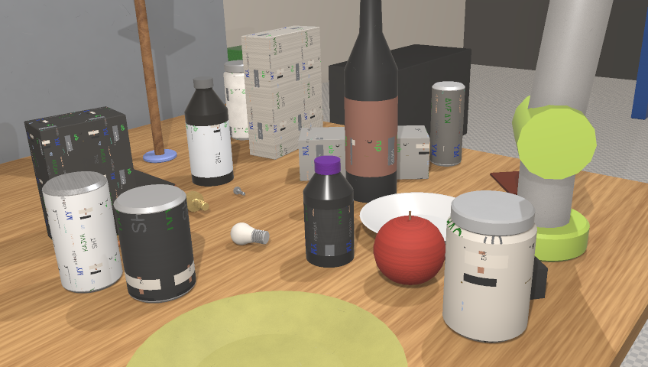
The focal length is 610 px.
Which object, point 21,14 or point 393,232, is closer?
point 393,232

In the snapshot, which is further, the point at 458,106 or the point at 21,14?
the point at 21,14

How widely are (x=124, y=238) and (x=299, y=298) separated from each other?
19.0cm

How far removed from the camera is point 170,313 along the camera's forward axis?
0.634 m

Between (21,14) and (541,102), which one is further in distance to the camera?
(21,14)

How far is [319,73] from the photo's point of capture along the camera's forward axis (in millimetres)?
1153

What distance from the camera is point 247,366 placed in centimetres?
54.3

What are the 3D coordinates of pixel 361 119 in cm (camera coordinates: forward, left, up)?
(85.0, -5.2, 8.8)

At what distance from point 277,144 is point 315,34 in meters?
0.218

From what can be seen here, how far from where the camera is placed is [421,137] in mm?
953

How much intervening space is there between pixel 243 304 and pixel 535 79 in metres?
0.401

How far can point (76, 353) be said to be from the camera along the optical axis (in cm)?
57.5

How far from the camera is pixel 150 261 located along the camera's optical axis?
24.87 inches

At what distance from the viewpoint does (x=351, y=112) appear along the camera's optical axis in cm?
85.7

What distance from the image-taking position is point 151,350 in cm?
54.6

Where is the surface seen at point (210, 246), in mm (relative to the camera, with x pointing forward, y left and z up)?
(775, 143, -79)

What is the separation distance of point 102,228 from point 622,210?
0.670 meters

